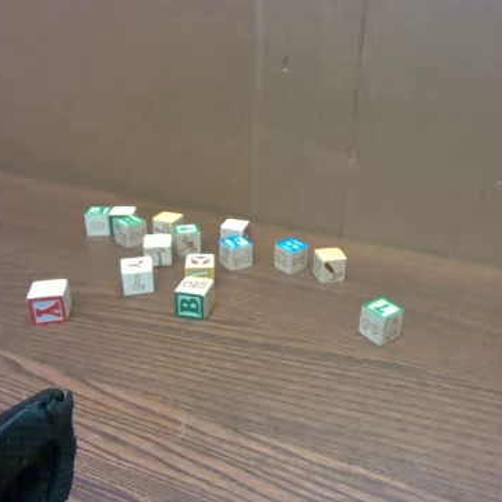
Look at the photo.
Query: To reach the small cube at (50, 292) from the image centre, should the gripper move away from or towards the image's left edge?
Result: towards
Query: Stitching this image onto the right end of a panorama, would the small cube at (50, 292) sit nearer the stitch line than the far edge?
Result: yes
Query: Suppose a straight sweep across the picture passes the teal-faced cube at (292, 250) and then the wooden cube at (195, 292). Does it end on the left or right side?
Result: left
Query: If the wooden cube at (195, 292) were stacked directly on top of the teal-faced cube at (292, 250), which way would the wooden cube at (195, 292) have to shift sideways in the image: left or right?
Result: right
